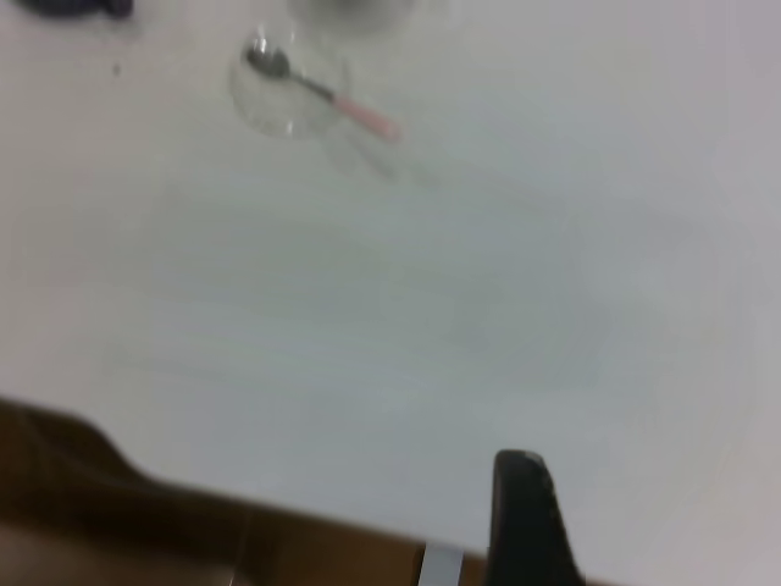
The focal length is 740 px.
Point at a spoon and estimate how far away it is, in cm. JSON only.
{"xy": [266, 60], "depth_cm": 54.6}
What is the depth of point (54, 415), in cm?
45.7
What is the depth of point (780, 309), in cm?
50.9
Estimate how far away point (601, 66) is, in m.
0.570
